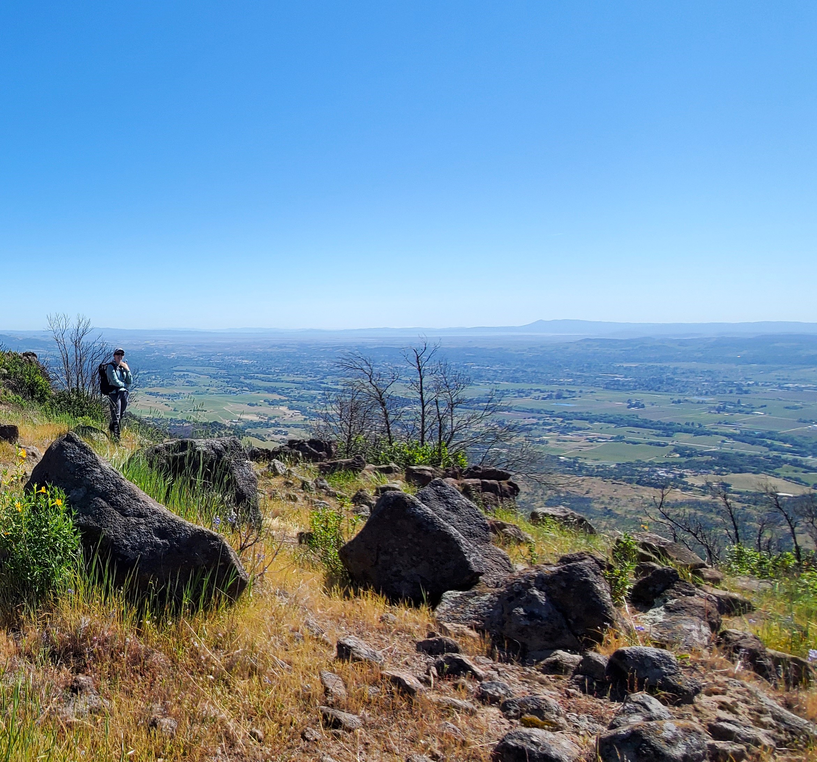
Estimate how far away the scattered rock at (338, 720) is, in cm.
264.6
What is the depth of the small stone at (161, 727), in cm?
245.5
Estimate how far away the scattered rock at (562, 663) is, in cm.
340.8
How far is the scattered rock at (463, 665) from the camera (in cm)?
323.2
